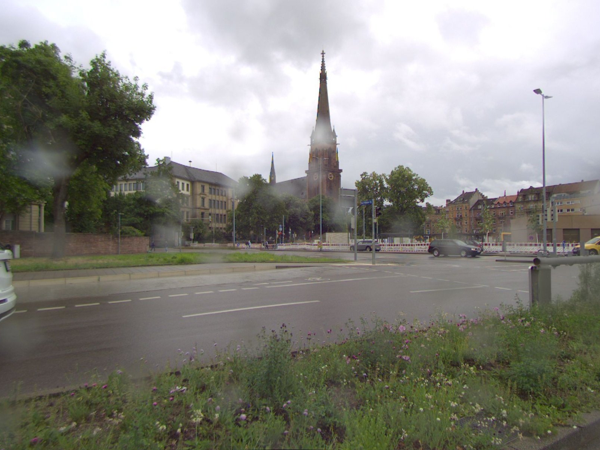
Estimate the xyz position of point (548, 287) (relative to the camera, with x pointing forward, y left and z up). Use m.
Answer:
(5.85, -3.85, -0.93)

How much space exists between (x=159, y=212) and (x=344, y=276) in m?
50.7

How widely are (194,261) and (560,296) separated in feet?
47.6

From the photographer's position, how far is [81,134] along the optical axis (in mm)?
16987

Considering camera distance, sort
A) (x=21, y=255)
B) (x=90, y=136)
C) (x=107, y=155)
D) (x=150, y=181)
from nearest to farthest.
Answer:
(x=21, y=255) < (x=90, y=136) < (x=107, y=155) < (x=150, y=181)

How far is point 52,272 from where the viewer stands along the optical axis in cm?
444

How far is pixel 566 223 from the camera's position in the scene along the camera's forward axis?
49330mm

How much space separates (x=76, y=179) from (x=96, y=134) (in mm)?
19531

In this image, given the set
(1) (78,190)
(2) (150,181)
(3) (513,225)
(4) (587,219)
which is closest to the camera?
(1) (78,190)

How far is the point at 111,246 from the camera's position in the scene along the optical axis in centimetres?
4250

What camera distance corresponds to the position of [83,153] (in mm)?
18649

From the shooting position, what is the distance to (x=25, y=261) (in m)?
4.26

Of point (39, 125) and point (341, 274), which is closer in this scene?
point (341, 274)

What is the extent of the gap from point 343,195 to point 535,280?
22.1m

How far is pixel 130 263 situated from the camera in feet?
52.1

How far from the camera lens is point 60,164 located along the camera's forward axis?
764 inches

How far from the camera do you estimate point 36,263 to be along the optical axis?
432cm

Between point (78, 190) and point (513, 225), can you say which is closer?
point (78, 190)

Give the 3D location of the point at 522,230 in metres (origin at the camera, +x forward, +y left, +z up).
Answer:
(51.50, -30.43, -0.76)

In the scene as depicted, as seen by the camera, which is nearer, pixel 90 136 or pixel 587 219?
pixel 90 136

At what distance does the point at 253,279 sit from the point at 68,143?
13.1 m

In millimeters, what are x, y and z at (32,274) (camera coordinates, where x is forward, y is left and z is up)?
(4268, 3161, -566)

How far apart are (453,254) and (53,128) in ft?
94.5
